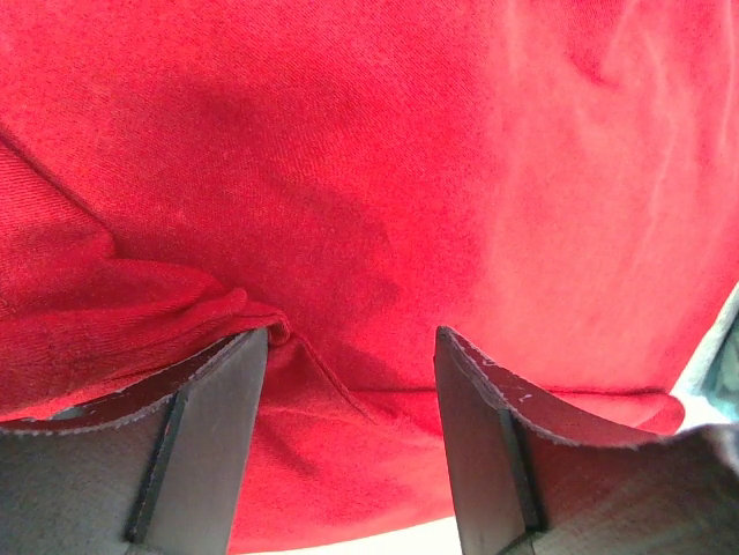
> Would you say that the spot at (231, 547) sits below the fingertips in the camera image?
Yes.
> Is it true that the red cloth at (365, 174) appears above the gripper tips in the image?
Yes.
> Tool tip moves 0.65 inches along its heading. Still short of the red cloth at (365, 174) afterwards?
Yes.
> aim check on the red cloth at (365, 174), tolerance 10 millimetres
No.
